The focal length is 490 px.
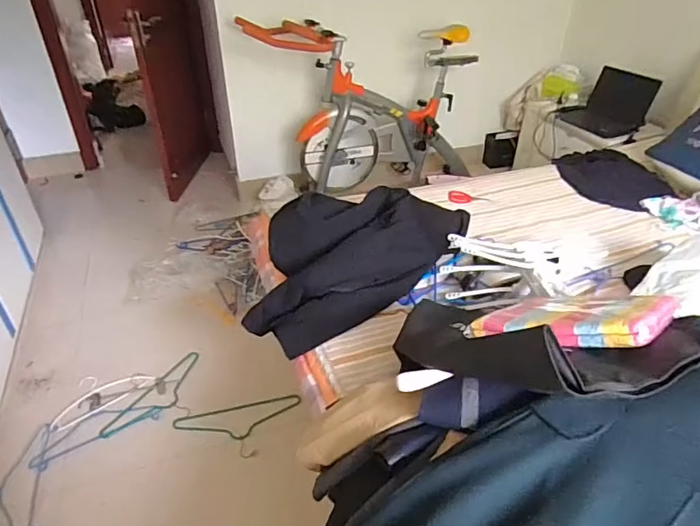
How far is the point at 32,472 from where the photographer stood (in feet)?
4.866

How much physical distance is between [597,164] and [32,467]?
95.61 inches

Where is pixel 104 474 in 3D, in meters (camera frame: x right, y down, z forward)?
(-0.750, 0.647, 1.507)

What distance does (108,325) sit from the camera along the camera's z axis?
206.7 cm

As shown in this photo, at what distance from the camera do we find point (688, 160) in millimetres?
2009

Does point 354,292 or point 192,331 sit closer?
point 354,292

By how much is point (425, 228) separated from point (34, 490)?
140.7 cm

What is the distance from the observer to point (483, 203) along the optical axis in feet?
6.306

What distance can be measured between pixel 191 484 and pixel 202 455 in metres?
0.094

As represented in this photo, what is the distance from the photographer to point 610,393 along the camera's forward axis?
2.386ft

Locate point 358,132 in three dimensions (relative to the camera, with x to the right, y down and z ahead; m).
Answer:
(0.046, -0.701, 2.651)

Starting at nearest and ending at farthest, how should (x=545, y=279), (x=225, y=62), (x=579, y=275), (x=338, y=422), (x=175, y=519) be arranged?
(x=338, y=422)
(x=545, y=279)
(x=175, y=519)
(x=579, y=275)
(x=225, y=62)

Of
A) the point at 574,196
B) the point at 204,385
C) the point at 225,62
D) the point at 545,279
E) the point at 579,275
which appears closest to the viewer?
the point at 545,279

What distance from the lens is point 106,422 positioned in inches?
65.15

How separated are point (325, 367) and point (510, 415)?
0.505 meters

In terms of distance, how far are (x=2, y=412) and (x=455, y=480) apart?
1.628 m

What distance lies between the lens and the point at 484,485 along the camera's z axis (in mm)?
755

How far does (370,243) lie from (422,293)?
237 millimetres

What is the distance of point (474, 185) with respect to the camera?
2.028 m

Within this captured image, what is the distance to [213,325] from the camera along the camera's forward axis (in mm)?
2025

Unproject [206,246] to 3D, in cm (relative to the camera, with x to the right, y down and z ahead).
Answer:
(-73.2, -8.6, 251.3)

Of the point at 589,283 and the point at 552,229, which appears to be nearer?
the point at 589,283
